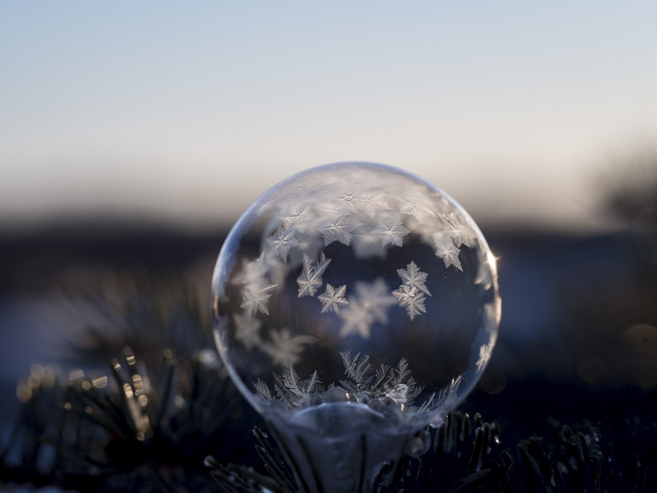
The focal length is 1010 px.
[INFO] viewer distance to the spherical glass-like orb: 0.147 metres.
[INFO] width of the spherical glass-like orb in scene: 0.042 metres.
